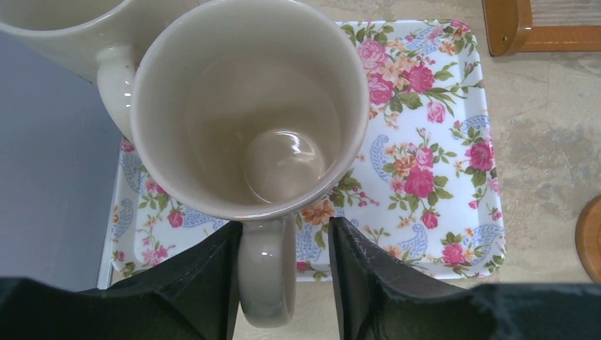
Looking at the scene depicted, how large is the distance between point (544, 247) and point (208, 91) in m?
0.27

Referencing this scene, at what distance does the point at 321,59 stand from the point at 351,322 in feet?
0.31

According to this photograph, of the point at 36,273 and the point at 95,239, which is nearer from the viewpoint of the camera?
the point at 36,273

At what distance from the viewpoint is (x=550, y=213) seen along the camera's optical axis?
0.24m

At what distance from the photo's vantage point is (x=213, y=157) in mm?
146

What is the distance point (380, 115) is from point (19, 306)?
252mm

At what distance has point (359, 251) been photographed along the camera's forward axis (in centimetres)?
9.7

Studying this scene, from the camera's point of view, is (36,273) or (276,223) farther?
(36,273)

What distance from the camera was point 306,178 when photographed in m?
0.17

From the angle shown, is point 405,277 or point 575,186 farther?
point 575,186

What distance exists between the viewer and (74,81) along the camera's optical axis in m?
0.26

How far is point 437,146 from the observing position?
25.0cm

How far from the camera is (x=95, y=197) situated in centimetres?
28.0

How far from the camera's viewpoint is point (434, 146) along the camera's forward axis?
0.25 meters

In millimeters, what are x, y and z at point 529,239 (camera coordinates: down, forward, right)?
(52, 236, 176)

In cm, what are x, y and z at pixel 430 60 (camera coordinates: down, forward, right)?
(-9.9, 26.7, 11.1)

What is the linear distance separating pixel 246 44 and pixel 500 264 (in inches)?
8.72
